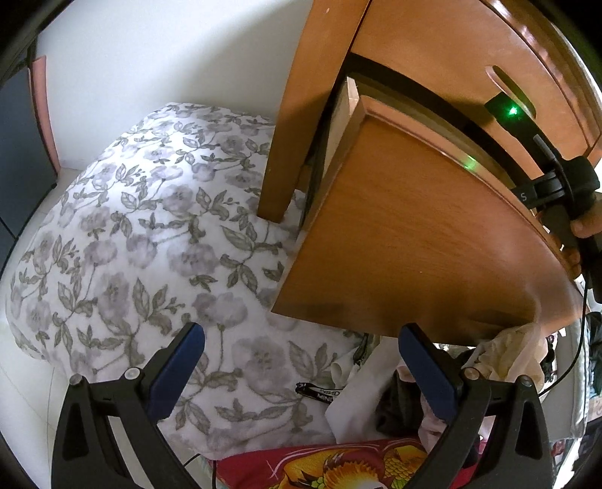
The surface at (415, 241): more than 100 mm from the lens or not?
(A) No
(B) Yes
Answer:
(A) No
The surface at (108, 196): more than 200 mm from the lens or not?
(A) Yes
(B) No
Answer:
(A) Yes
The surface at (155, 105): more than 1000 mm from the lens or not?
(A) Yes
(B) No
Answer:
(B) No
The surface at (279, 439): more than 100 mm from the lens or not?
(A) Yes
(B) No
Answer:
(A) Yes
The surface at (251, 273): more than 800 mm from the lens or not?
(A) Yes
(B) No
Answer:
(B) No
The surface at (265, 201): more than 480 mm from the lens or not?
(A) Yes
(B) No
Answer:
(B) No
